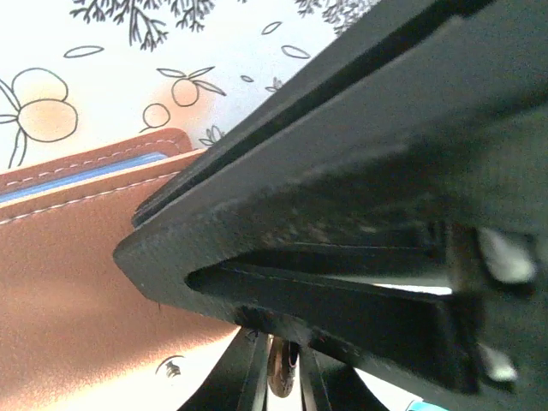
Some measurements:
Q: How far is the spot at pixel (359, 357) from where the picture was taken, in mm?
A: 63 mm
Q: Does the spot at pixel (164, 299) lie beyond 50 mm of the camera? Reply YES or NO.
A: YES
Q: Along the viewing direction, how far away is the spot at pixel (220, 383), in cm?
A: 6.1 cm
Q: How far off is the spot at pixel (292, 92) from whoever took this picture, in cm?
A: 5.8 cm
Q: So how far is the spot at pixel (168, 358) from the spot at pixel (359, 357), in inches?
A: 2.1 in
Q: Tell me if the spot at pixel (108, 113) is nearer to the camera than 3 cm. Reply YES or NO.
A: NO
